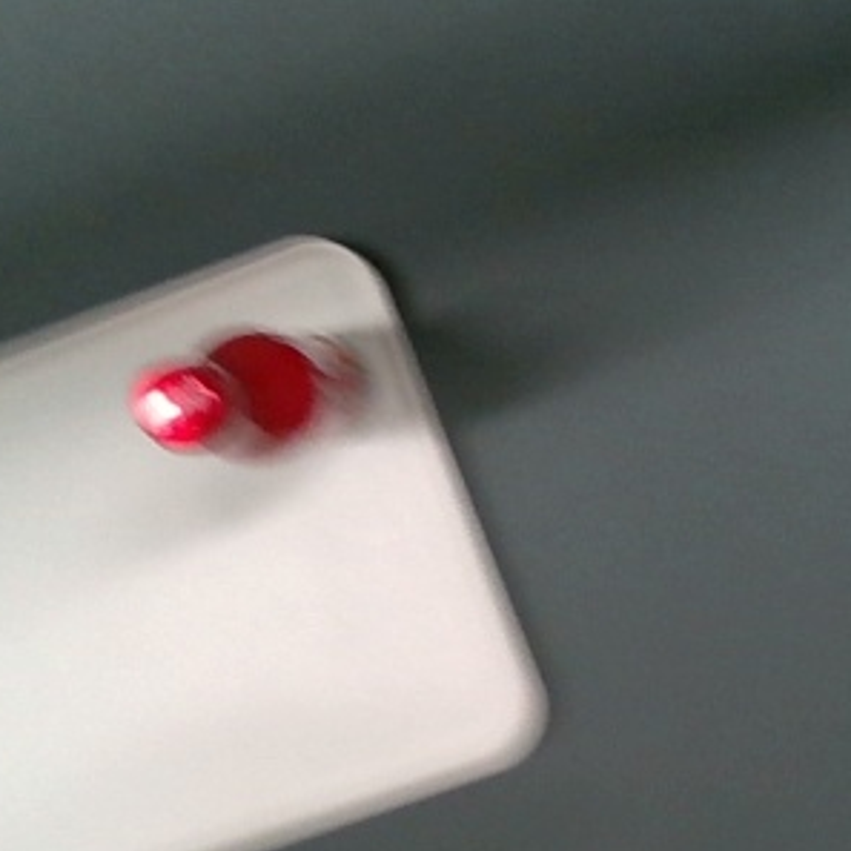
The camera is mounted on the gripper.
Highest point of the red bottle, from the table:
15.1 centimeters
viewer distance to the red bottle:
40.7 centimeters
